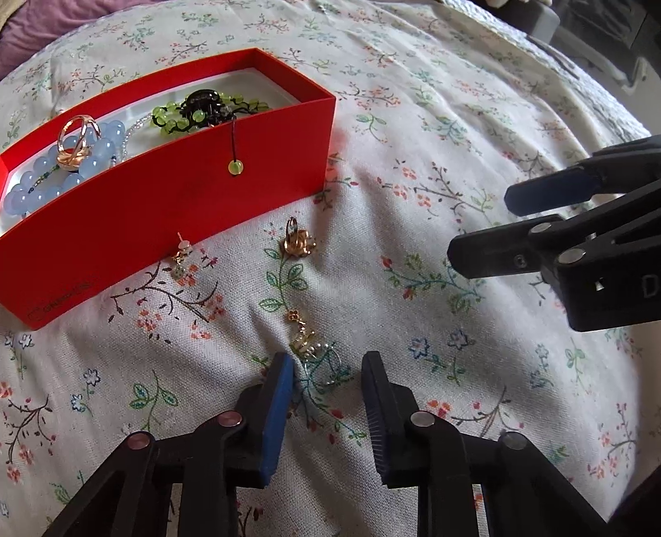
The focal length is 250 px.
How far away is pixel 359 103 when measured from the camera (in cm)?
22.3

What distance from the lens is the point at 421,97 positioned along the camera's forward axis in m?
0.24

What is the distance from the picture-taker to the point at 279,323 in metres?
0.13

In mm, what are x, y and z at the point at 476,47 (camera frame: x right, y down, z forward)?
(238, -375, 338)

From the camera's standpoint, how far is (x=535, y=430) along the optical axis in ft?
0.37

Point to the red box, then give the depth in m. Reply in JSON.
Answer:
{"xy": [165, 207], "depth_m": 0.110}

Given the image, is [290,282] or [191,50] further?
[191,50]

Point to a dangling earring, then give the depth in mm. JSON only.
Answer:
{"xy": [306, 339], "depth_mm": 129}

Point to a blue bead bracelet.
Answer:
[62, 178]

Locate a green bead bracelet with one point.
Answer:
(198, 112)

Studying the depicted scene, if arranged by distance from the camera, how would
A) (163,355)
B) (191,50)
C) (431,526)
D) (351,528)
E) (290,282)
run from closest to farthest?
(431,526) → (351,528) → (163,355) → (290,282) → (191,50)

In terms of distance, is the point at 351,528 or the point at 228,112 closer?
the point at 351,528

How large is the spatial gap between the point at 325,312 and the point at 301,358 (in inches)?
0.96

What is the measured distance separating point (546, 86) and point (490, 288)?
401 mm

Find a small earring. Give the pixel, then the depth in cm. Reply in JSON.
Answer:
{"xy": [182, 256], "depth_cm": 13.2}

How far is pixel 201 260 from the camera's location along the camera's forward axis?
0.437 ft

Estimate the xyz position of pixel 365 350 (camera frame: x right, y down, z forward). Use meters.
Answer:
(0.015, 0.032, 0.129)

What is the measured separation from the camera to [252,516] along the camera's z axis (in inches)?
3.43

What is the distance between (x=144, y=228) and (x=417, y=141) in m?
0.19

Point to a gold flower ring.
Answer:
[296,242]

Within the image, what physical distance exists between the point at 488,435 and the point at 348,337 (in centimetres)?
8.3

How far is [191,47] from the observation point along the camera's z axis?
240mm

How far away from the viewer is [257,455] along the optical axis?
67 mm
